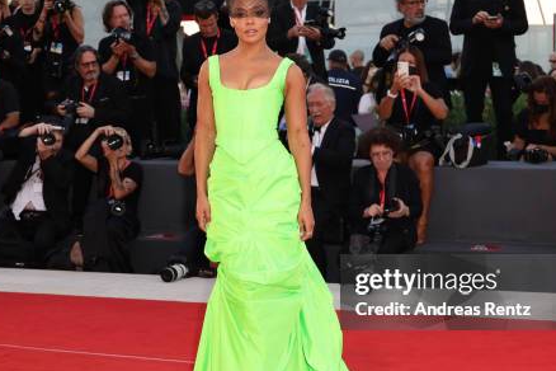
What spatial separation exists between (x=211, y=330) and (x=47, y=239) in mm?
4292

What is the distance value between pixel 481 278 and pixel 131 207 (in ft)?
9.00

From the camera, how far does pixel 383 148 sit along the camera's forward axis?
6.85 meters

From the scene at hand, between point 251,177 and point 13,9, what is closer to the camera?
point 251,177

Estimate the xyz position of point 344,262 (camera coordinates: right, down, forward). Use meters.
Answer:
(0.38, 0.44, 6.68)

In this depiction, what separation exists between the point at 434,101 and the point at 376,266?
1414 millimetres

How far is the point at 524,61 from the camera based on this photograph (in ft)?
30.9

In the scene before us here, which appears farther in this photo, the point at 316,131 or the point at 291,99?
the point at 316,131

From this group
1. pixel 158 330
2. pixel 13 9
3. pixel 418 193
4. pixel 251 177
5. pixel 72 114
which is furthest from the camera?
pixel 13 9

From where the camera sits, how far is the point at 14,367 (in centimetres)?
498

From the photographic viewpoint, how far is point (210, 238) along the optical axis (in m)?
4.00

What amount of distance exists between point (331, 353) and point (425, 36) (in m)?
4.17

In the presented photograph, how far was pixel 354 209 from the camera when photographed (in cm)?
691

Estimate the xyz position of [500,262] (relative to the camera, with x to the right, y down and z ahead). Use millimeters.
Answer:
(1223, 422, 6377)

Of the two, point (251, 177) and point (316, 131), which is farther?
point (316, 131)

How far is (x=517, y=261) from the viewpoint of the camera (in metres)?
6.44

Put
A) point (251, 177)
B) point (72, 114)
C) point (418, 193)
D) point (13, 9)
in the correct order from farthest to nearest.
point (13, 9) → point (72, 114) → point (418, 193) → point (251, 177)

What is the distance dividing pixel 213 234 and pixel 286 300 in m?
0.34

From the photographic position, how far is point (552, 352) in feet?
16.6

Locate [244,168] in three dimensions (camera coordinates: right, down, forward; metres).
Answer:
(-0.11, -0.06, 3.92)

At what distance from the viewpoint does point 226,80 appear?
13.0 feet

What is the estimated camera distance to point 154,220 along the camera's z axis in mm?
8374

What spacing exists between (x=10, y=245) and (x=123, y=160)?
40.4 inches
